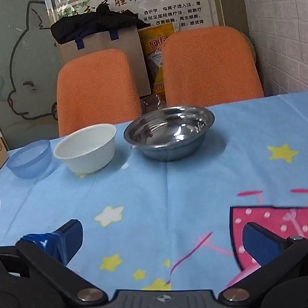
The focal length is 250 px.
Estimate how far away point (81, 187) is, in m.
0.376
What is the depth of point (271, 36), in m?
0.951
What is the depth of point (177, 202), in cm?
30.3
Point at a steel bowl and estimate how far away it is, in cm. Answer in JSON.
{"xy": [169, 133], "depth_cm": 42.8}
